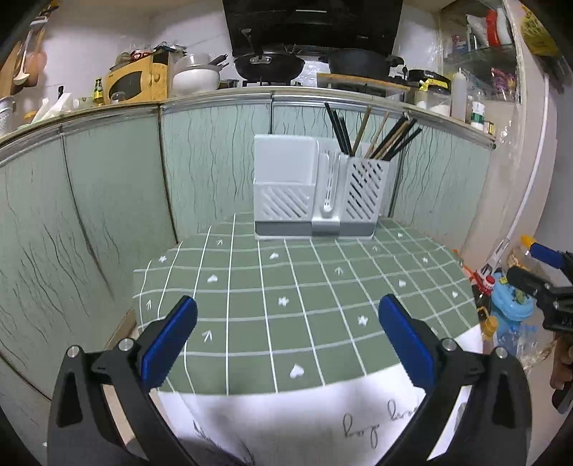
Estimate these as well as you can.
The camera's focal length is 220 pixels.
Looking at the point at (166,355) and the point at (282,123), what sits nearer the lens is the point at (166,355).
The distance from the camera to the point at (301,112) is 63.0 centimetres.
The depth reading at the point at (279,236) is 41.0 centimetres.
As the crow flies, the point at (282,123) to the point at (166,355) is 72.4 centimetres.
